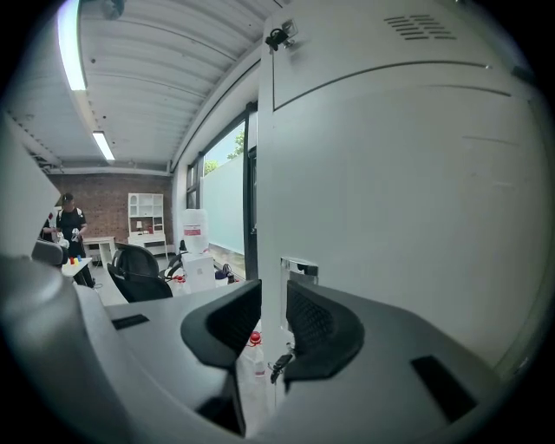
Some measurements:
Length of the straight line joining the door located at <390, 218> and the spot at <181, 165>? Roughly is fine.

About 13 feet.

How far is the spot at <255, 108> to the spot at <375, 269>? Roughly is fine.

About 6 feet.

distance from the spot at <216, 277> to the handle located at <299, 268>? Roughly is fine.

About 6 feet.

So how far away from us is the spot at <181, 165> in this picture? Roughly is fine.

About 9 feet.

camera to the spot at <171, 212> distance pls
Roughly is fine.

About 11 feet.

